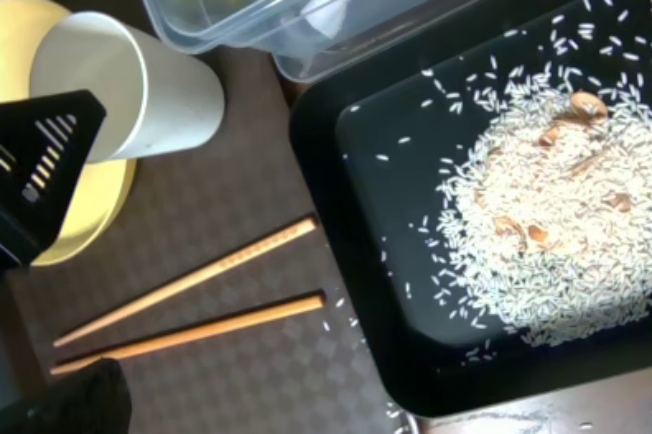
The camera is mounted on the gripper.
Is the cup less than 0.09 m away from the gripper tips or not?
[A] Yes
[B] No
[B]

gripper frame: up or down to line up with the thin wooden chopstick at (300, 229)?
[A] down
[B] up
[A]

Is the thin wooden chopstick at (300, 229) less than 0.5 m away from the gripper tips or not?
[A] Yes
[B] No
[A]

